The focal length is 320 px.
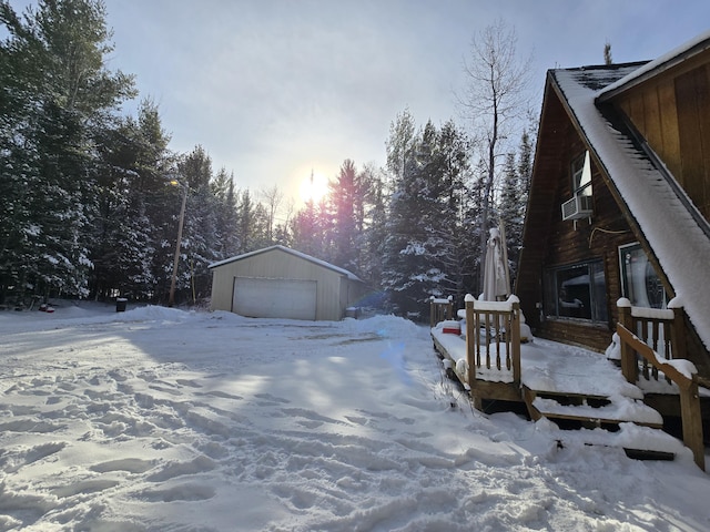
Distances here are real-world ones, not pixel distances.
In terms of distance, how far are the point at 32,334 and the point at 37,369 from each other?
4344mm

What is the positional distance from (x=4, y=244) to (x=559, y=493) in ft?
53.5

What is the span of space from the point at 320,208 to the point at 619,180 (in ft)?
87.2

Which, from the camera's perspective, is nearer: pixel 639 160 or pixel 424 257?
pixel 639 160

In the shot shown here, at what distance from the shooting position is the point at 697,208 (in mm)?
3619

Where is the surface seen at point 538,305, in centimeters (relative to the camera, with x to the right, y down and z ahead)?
(424, 91, 736)

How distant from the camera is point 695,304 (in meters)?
3.18

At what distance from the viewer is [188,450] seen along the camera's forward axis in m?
2.43

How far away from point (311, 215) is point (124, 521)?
95.0ft

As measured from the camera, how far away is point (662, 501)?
2.18m

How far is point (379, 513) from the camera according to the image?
1.86m

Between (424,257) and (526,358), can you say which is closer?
(526,358)

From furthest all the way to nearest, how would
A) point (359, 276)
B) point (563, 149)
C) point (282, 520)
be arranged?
point (359, 276) > point (563, 149) > point (282, 520)

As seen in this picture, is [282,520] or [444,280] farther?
[444,280]

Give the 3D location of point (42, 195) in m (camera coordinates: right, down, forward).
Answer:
(-11.59, -2.61, 11.84)

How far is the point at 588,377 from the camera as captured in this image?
368cm

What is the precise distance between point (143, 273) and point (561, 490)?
2067 cm

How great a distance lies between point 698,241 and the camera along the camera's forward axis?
3.40 m

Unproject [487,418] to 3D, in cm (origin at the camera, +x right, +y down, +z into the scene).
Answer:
(144, 166, 347)

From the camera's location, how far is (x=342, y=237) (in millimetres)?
26766

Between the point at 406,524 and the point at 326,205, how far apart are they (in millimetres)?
27873

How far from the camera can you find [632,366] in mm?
3361

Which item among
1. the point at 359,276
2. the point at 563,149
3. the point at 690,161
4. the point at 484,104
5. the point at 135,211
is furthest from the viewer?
the point at 359,276
